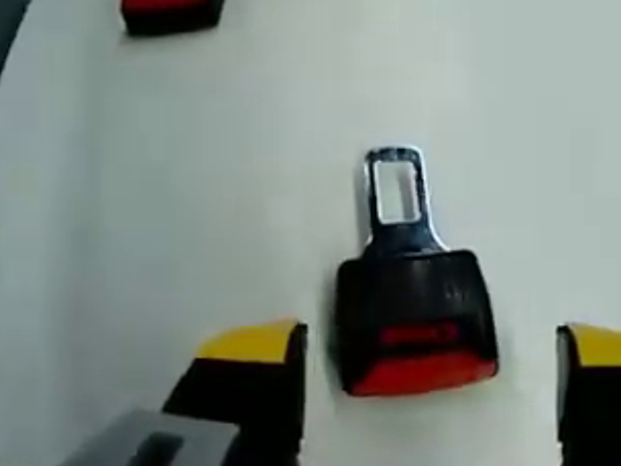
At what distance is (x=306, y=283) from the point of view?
0.520ft

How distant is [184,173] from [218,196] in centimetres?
1.9

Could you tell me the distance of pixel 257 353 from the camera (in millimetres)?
97

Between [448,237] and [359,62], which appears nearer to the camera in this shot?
[448,237]

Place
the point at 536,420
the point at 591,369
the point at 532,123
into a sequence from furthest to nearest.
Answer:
the point at 532,123 > the point at 536,420 > the point at 591,369

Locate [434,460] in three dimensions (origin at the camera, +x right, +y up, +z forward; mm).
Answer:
(39, -86, 139)

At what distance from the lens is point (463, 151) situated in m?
0.17

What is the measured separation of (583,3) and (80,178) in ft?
0.91

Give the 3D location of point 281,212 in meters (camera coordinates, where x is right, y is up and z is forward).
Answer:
(-0.011, 0.008, 0.165)

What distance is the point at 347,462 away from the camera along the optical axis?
0.14 m

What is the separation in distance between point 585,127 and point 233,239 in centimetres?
16.1

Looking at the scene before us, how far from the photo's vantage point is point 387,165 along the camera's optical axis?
16.6 cm

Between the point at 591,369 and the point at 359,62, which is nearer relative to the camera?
the point at 591,369

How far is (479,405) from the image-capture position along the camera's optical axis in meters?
0.14

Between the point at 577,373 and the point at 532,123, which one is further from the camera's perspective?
the point at 532,123

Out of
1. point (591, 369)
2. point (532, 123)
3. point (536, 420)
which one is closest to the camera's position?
point (591, 369)

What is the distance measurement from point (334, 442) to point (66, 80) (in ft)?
0.67

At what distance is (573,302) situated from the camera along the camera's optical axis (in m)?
0.15

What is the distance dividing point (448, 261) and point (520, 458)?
0.292ft

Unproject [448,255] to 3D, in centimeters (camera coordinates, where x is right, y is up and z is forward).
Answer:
(4.0, -0.7, 12.2)

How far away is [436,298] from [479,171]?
7.1 centimetres

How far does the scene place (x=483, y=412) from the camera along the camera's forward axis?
0.14m

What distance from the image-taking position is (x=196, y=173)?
172 millimetres
